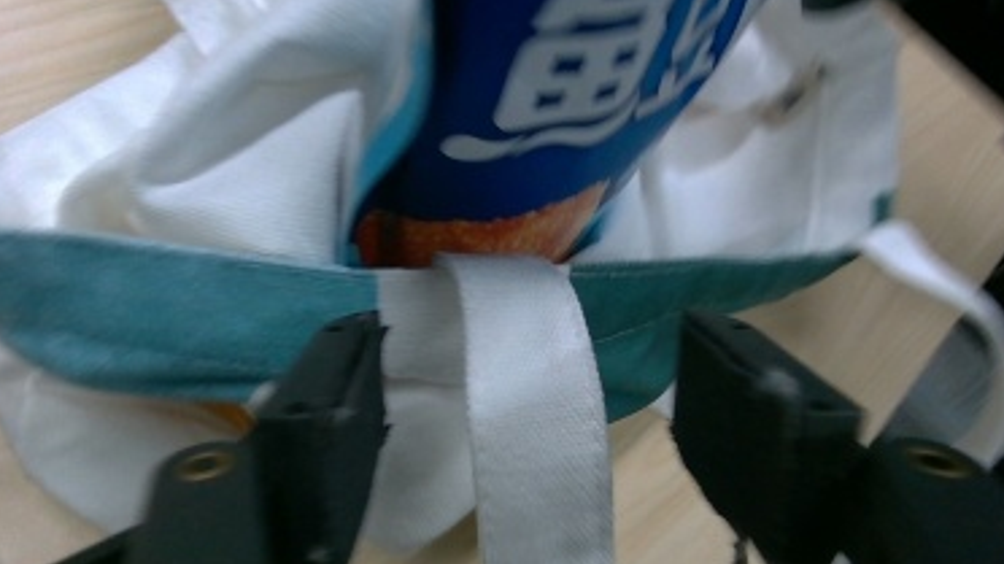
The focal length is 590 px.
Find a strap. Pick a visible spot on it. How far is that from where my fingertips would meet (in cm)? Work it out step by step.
Where the fingertips would meet: pixel (535, 349), depth ~ 11.4 cm
Strap: pixel (538, 443), depth ~ 9.1 cm
Ahead = object depth - fingertip depth = 9.1 - 11.4 = -2.3 cm
Right of the fingertips ~ -0.1 cm
Down from the fingertips ~ 1.3 cm
Distance = sqrt(ahead**2 + right**2 + down**2) = sqrt((-2.3)**2 + (-0.1)**2 + 1.3**2) = 2.6 cm
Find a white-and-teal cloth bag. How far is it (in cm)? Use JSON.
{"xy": [184, 192], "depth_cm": 17.4}
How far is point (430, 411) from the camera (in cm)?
18.2
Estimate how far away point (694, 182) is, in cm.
28.9
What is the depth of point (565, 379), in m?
0.094
